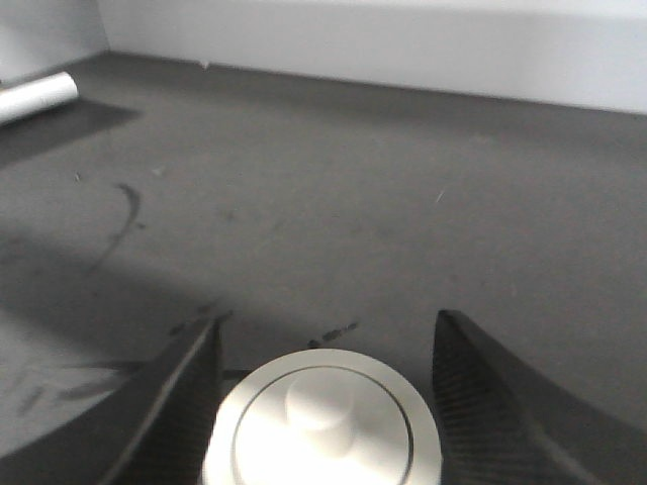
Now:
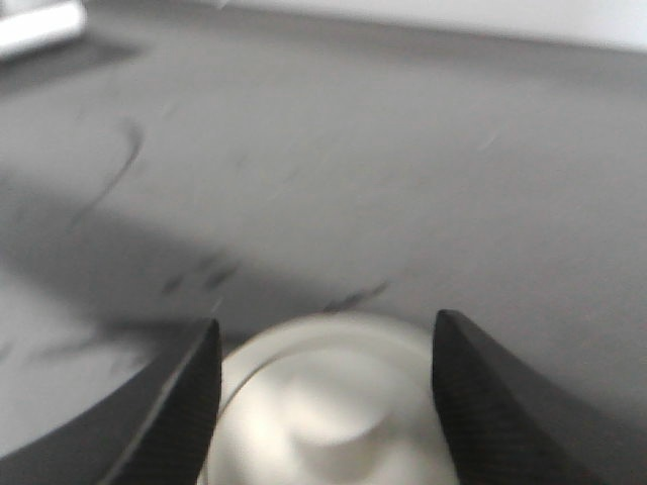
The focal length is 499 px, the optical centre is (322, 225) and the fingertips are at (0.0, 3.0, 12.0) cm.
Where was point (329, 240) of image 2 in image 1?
[309, 285]
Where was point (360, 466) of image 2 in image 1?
[343, 445]
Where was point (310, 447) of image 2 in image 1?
[305, 432]
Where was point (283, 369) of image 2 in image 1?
[277, 389]
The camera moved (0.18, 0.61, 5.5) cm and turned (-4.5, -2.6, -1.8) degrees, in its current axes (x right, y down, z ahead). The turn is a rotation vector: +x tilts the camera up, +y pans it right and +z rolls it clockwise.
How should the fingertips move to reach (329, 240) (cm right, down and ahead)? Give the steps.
Same point in image 1: (309, 285)
Lens distortion: small
Without the rotation = (309, 285) rotated by (4.5, 2.6, 1.8) degrees = (330, 245)
Shift in y = 245 − 240 = 5 px, too small to triangulate
Depth by eye ≈ 31.3 cm
Right of the camera = (x − centre x) × depth / focal length = (329 − 322) × 31.3 / 499 = 0.4 cm
Down from the camera = (y − centre y) × depth / focal length = (240 − 225) × 31.3 / 499 = 0.9 cm
Offset = (right, down, depth) − fingertips = (0.4, 0.9, 31.3) − (0.0, 3.0, 12.0) = (0.4, -2.1, 19.3) cm
Between the fingers? no
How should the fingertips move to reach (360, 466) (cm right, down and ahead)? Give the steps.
Same point in image 1: (343, 445)
Lens distortion: small
Without the rotation = (343, 445) rotated by (4.5, 2.6, 1.8) degrees = (359, 401)
Shift in y = 401 − 466 = -65 px
Pixels from centre = 401 − 225 = 176 px
Depth = (focal length × move down − pixels from centre × move ahead) / shift = (499 × 0.61 − 176 × 5.5) / (-65) = (304.39 − 968) / (-65) = -663.61 / (-65) = 10.2 cm
Right of the camera = (x − centre x) × depth / focal length = (360 − 322) × 10.2 / 499 = 0.8 cm
Down from the camera = (y − centre y) × depth / focal length = (466 − 225) × 10.2 / 499 = 4.9 cm
Offset = (right, down, depth) − fingertips = (0.8, 4.9, 10.2) − (0.0, 3.0, 12.0) = (0.8, 1.9, -1.8) cm
Between the fingers? maybe
